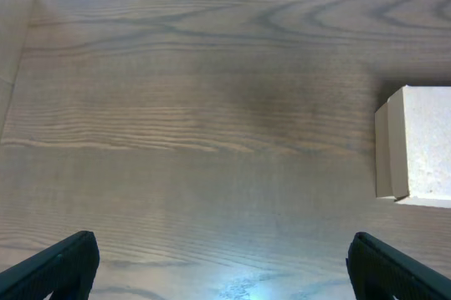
Prompt: Operator question: is the box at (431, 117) to the gripper's left in this view?
[A] No
[B] Yes
Response: A

Prompt: How much more must the gripper move forward for its fingers to be level with the box?
[A] 43 cm
[B] 23 cm
[C] 12 cm
Response: B

